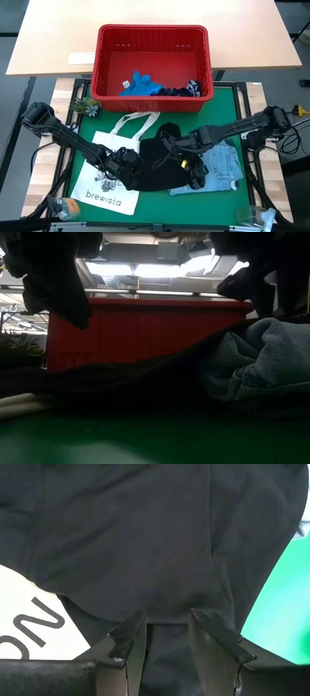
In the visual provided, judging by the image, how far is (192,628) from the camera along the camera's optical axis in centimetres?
9.5

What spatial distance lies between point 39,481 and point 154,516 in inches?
4.11

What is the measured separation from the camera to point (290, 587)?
0.820 ft

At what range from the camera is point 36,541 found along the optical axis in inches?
6.45

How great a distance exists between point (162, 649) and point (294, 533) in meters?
0.15

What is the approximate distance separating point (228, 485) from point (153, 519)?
7.3 cm

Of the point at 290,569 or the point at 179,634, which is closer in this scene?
the point at 179,634

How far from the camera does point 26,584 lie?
16.1cm

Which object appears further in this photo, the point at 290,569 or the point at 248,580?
the point at 290,569

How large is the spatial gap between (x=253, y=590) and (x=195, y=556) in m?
0.06

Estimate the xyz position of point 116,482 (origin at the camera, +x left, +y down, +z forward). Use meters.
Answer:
(0.035, -0.087, 0.185)

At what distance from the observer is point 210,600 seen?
183 millimetres

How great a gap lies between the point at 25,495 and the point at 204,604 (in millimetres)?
180

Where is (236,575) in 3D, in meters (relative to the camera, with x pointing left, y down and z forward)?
(-0.073, -0.004, 0.194)

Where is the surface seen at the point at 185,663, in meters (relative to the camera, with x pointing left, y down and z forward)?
(-0.024, 0.067, 0.169)

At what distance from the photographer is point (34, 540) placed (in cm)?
16.4

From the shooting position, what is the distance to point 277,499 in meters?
0.19

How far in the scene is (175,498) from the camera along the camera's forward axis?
0.616 feet

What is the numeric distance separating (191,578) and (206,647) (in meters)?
0.11

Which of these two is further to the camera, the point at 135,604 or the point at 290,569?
the point at 290,569

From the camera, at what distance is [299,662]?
227 millimetres
